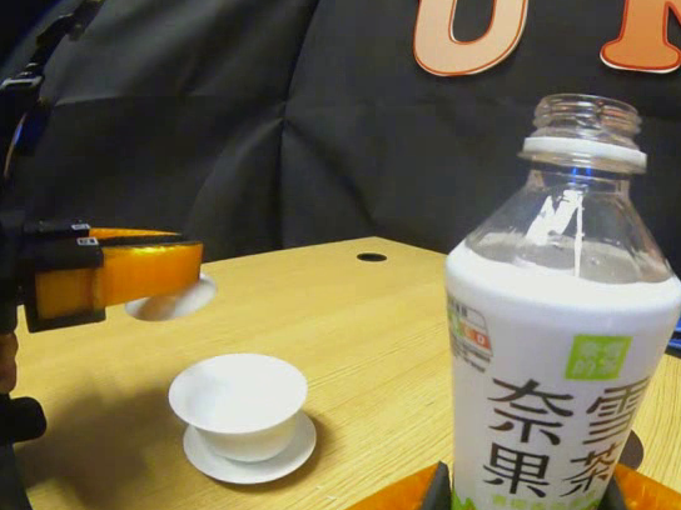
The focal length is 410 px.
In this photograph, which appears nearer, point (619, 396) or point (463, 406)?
point (619, 396)

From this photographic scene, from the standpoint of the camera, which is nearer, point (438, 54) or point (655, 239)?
point (655, 239)

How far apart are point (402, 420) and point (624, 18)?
0.628 m

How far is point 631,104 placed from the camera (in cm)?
40.0

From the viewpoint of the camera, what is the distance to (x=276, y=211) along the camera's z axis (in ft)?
3.432

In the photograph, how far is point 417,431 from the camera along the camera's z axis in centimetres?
24.8

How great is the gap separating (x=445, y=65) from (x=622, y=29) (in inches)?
12.75

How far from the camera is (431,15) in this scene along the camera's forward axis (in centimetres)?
65.7

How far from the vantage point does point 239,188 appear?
94.5 cm

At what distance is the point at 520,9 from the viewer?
513mm

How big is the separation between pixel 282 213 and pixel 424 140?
48.9cm

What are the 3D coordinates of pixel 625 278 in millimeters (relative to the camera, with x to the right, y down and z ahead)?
(53, 4, 62)

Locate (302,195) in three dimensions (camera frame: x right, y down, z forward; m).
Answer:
(-0.105, -0.168, 1.024)

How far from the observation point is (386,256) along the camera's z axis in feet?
2.329

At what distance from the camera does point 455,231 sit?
0.698 meters

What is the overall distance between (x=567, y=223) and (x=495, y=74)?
2.041ft

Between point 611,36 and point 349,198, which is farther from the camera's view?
point 349,198
